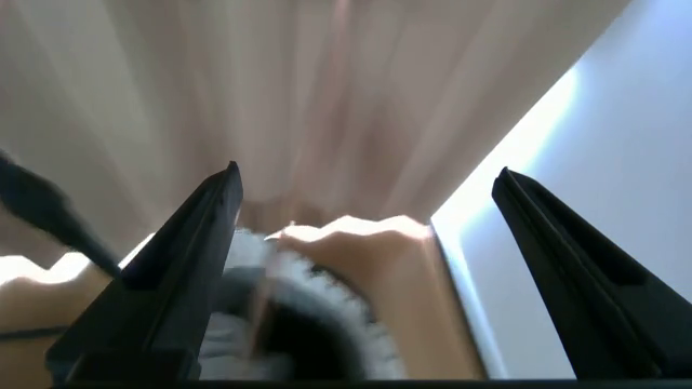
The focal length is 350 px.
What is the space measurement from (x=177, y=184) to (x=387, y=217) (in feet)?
2.164

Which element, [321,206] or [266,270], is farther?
[321,206]

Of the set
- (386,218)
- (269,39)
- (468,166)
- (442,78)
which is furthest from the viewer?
(386,218)

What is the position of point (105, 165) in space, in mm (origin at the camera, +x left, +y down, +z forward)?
(458, -60, 660)

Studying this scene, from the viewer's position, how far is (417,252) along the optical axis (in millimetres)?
1171

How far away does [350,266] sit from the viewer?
1.104 metres

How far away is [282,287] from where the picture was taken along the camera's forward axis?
28.05 inches

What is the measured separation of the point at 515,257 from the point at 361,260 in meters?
0.447

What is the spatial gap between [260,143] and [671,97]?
2.334 ft

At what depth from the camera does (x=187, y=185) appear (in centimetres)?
77.6

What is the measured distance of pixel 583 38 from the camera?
0.626 meters

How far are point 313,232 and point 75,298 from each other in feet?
2.152

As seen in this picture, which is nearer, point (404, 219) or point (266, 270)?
point (266, 270)

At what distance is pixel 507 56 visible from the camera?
2.113 feet

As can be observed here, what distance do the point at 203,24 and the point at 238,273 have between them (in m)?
0.469

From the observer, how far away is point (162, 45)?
478 millimetres

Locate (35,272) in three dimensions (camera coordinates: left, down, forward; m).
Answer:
(0.810, 0.197, 0.899)

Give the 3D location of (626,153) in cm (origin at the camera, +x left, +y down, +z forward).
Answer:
(-50.1, -7.7, 61.6)

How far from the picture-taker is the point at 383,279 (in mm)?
1102

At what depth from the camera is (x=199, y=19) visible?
1.509 feet

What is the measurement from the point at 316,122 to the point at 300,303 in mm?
369

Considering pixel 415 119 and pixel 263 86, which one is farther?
pixel 415 119

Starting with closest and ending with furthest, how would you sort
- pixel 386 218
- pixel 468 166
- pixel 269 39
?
pixel 269 39 → pixel 468 166 → pixel 386 218
